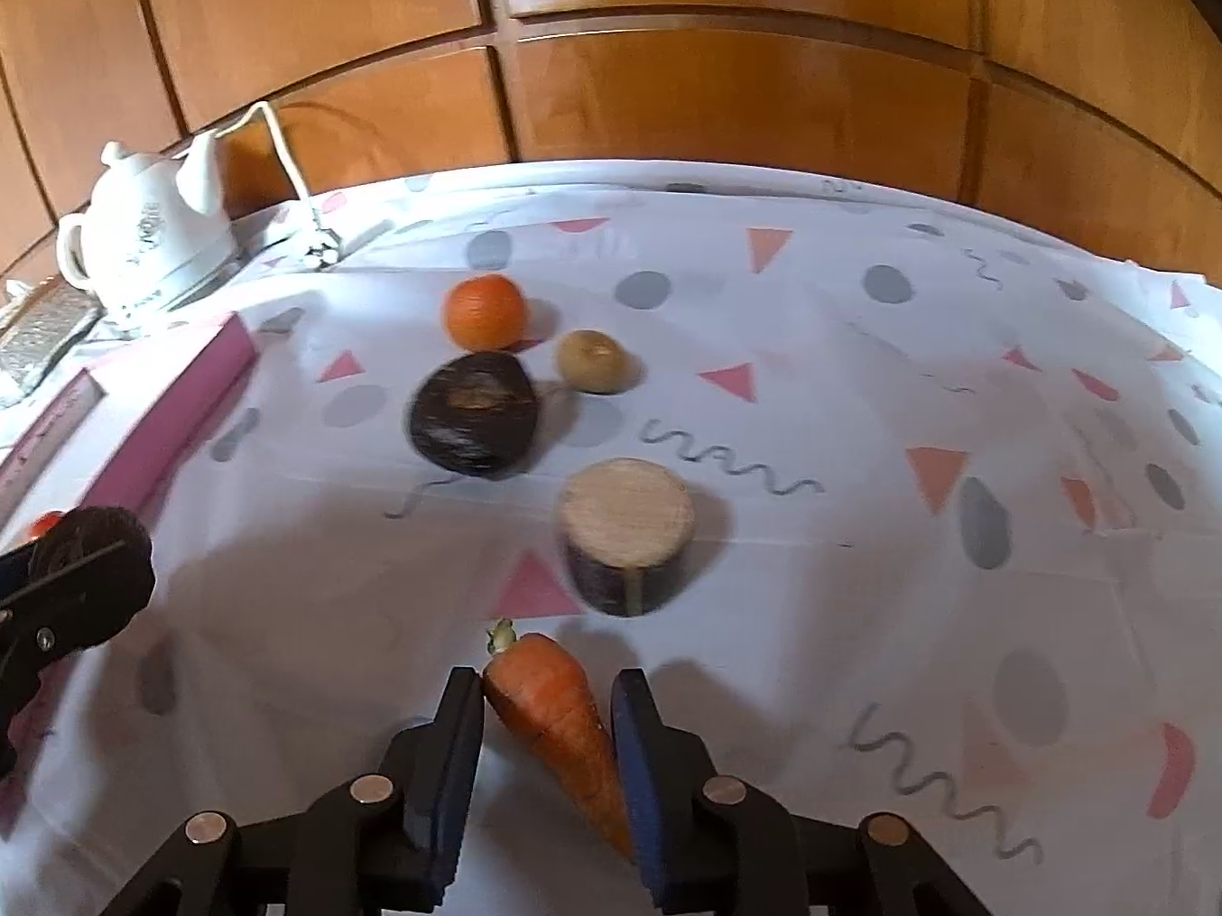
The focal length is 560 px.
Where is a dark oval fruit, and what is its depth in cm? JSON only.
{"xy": [475, 416], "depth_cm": 18.6}
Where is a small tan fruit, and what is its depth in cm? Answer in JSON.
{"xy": [595, 363], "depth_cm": 20.9}
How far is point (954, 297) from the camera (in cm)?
22.5
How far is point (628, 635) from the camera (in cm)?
14.7
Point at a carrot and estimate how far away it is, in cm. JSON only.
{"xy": [535, 685], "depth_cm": 11.2}
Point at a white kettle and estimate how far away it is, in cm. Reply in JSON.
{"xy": [153, 233], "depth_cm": 34.5}
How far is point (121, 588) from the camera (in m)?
0.111
